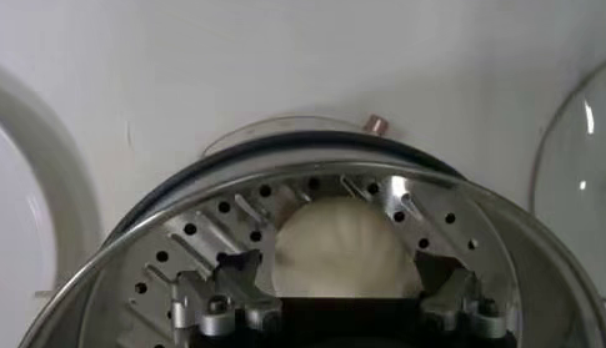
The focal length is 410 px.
Let me know the depth of the spot at (x=215, y=223). Give it in centimetres. -> 23.7 centimeters.
Would the spot at (x=141, y=130) be farther from the viewpoint than the spot at (x=263, y=331)? (Y/N) -> Y.
How far is the spot at (x=141, y=130) to the spot at (x=124, y=5) in centimetres? -> 10.3 centimeters.
Kindly provide the distance between the spot at (x=215, y=223) and the spot at (x=351, y=14). Give it in centimetres. -> 22.5 centimeters.
Depth of the spot at (x=124, y=5) from the viewer in centimetres? -> 33.4 centimeters.
Does the spot at (x=166, y=19) lie beyond 20 centimeters of the camera? (Y/N) -> Y.
